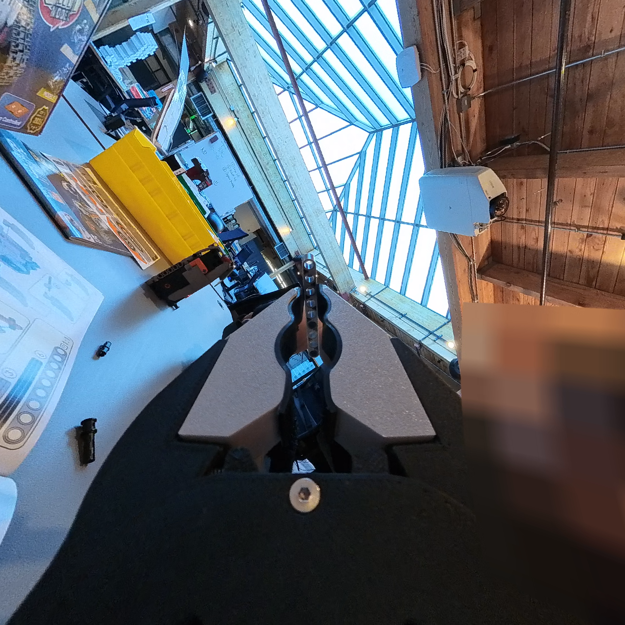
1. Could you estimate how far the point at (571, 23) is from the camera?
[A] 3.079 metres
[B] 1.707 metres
B
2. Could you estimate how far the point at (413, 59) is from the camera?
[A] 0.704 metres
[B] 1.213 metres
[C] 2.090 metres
C
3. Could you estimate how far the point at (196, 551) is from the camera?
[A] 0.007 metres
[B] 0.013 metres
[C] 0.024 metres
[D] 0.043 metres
D
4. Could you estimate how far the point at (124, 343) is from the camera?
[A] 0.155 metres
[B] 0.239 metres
B
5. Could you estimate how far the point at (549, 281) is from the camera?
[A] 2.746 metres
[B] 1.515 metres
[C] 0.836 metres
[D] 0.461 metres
A
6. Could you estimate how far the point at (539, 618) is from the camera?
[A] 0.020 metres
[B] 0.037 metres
B
